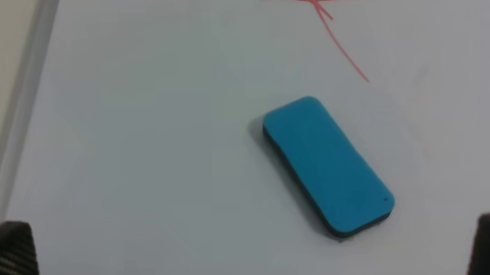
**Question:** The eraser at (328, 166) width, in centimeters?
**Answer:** 4.7 cm

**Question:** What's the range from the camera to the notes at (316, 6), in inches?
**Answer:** 17.7 in

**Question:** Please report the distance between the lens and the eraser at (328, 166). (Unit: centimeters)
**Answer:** 36.9 cm

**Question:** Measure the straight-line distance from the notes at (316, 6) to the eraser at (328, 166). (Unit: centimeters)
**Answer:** 15.3 cm

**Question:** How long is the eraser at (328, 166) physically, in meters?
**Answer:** 0.104 m

